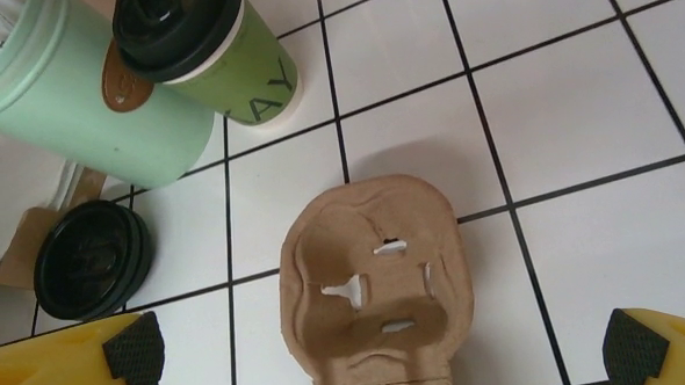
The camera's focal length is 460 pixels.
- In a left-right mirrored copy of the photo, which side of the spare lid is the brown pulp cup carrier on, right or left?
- Left.
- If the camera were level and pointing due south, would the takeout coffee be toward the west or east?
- East.
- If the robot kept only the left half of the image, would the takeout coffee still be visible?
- Yes.
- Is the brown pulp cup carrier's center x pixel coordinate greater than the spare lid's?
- Yes.
